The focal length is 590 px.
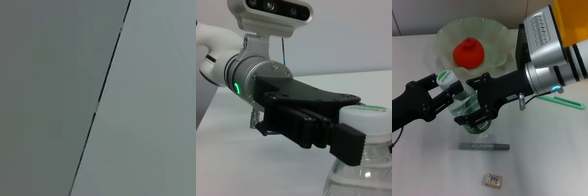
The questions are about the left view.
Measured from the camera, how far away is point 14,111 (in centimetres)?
72.6

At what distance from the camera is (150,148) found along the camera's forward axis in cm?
88.2

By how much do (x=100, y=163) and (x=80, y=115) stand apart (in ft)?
0.275

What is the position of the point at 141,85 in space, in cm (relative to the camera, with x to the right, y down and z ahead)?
(6.6, -1.9, 91.1)

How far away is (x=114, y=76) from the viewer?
92.7 centimetres

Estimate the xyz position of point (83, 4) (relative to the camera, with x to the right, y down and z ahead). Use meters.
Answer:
(-0.020, -0.129, 0.824)

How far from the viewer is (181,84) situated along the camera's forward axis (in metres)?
0.894

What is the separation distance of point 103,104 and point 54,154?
13.6cm

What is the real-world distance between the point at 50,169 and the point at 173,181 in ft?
0.594

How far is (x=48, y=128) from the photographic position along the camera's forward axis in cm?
79.8

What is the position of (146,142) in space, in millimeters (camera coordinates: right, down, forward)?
(72, 67, 886)

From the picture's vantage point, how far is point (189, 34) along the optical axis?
91.1 centimetres

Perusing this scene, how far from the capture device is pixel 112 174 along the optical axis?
34.95 inches

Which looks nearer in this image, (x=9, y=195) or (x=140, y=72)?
(x=9, y=195)

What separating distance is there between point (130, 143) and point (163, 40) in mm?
168

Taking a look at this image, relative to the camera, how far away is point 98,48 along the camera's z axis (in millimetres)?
881

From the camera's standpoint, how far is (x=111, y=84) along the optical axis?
925 mm

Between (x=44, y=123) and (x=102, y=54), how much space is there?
167 millimetres

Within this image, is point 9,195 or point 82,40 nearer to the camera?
point 9,195

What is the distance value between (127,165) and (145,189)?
4.5 cm
